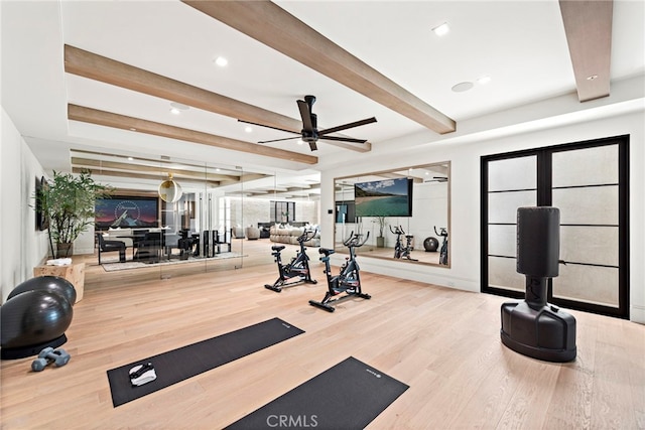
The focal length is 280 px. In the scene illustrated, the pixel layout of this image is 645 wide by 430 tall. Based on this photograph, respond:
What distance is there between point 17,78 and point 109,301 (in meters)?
3.09

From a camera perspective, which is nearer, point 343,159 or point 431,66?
point 431,66

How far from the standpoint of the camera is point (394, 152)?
5.65m

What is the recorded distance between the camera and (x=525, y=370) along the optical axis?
2.44 metres

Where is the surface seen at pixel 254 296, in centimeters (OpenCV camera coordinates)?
(-111, 133, 461)

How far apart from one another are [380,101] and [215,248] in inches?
211

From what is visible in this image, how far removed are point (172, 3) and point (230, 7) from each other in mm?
552

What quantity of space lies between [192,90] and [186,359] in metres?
2.93

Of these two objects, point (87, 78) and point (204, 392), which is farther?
point (87, 78)

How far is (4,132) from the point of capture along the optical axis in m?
3.23

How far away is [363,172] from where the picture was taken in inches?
267

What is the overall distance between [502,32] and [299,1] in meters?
1.72

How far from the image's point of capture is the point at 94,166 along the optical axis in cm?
581

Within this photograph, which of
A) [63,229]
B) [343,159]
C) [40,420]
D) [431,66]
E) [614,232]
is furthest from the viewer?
[343,159]

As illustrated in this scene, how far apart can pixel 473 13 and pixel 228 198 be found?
6284 millimetres

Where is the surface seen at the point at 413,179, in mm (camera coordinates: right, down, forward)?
(1957, -757, 6047)

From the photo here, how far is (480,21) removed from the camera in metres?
2.24

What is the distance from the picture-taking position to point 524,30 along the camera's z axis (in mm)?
2352

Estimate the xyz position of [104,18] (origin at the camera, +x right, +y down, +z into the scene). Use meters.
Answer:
(-1.69, -1.52, 2.18)

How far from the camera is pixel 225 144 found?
18.4 ft

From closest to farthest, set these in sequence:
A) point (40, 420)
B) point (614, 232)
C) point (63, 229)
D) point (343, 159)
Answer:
point (40, 420), point (614, 232), point (63, 229), point (343, 159)

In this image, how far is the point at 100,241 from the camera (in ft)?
19.6

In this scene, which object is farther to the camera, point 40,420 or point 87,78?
point 87,78
